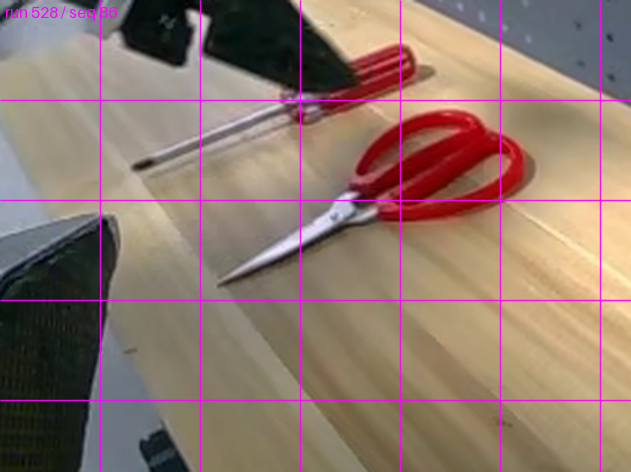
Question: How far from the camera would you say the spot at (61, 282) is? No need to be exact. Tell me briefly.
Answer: Roughly 9 centimeters.

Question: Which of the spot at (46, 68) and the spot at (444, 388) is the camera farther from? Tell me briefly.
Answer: The spot at (46, 68) is further.

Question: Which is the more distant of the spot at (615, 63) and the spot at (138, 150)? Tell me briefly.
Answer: The spot at (138, 150), it's more distant.

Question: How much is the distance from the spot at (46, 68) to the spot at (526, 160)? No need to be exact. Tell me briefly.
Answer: I get 41 centimeters.

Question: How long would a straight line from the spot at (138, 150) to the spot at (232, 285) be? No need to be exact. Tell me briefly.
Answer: Just about 17 centimeters.

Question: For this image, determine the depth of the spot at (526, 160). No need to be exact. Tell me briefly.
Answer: 49 centimeters from the camera.

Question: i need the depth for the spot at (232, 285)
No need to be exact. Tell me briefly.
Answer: The camera is 47 centimeters from the spot at (232, 285).

